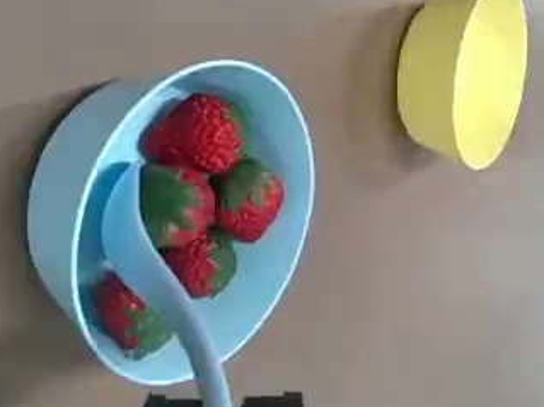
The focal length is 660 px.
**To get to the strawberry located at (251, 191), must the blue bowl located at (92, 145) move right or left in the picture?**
right

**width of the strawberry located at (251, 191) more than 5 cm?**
no

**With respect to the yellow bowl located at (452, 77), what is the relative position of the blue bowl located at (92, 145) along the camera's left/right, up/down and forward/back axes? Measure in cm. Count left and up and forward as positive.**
[16.0, -6.0, -18.3]

